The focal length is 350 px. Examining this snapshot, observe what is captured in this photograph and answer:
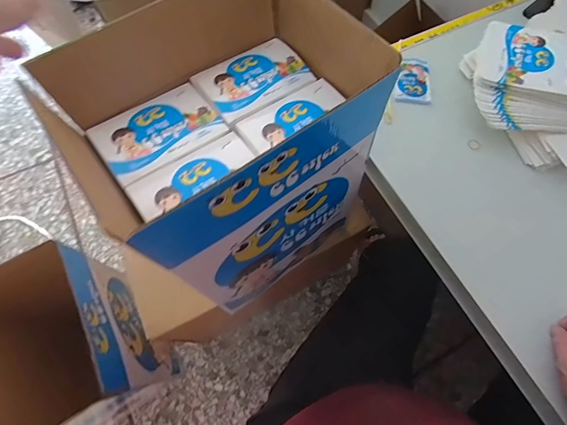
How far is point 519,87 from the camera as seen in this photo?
512 mm

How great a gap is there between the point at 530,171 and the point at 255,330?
841mm

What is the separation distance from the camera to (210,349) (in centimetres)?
105.3

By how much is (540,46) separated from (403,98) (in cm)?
23.5

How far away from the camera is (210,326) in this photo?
1.066m

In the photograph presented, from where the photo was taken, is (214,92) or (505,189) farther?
(505,189)

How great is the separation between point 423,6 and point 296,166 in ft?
3.367

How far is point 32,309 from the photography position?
817 mm

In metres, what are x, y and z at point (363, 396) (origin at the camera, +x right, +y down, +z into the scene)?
(0.088, 0.197, 0.388)

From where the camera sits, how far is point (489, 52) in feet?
1.761

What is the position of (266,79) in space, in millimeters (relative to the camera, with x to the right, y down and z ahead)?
(-23, -181, 456)

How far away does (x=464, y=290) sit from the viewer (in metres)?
0.485

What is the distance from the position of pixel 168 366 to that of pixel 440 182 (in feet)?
2.664

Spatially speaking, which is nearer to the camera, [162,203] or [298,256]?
[162,203]

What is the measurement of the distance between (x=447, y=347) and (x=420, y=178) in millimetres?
648

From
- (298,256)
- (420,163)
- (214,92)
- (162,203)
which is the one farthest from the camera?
(298,256)

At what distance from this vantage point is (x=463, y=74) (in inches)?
24.01

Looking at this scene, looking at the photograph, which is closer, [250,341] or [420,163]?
[420,163]

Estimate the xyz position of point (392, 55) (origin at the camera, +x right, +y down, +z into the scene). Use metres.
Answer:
(0.112, -0.163, 0.338)

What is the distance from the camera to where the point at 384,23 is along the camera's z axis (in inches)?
49.24

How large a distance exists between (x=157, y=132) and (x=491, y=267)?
1.906ft

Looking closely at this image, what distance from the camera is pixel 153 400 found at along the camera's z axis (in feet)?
3.433

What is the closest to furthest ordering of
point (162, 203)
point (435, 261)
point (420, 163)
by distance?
point (162, 203) < point (435, 261) < point (420, 163)
